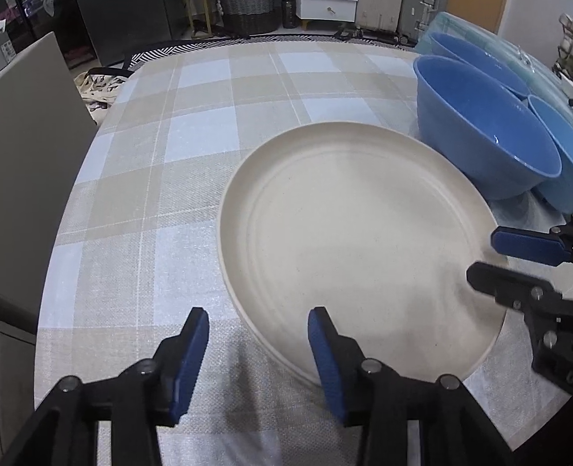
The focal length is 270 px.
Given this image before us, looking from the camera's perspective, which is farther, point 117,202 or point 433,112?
point 117,202

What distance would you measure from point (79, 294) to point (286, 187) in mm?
174

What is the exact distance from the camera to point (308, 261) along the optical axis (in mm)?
166

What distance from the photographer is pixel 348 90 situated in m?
0.294

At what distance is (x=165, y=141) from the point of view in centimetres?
24.0

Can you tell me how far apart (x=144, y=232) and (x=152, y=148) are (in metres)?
0.099

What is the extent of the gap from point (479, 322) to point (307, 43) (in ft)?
1.474

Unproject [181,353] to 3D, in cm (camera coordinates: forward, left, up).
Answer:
(8.0, 3.5, -4.1)

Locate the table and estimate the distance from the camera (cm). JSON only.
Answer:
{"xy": [189, 134], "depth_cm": 24.4}

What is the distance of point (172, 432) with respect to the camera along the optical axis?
0.118 m

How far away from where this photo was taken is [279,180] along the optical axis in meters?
0.187

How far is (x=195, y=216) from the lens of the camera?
7.66 inches

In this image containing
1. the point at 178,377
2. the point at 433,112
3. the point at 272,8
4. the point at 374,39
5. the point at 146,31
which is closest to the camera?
the point at 178,377

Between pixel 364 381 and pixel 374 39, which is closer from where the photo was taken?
pixel 364 381

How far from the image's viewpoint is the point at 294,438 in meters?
0.122

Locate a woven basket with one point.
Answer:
(244,0)

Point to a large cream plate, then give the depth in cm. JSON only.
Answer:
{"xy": [357, 250], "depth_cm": 17.3}

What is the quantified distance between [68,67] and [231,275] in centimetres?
199.1

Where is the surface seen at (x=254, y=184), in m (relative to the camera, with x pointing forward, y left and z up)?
(0.176, 0.021, 0.032)

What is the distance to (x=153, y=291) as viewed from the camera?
164 mm
